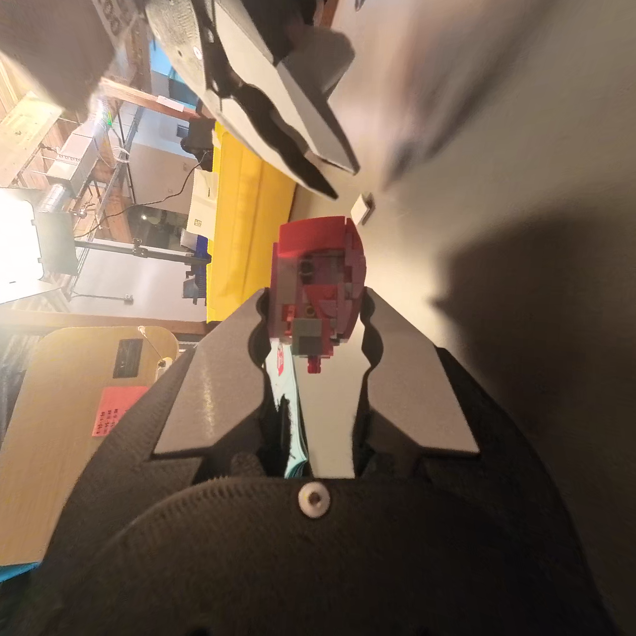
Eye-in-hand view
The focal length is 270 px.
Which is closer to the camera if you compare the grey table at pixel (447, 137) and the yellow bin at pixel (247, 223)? the grey table
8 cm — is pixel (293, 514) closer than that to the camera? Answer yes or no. yes
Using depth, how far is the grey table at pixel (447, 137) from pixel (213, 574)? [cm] 18.1 cm
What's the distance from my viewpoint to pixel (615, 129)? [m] 0.078 m
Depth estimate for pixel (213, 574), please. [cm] 4.1 cm
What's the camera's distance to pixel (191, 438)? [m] 0.064 m
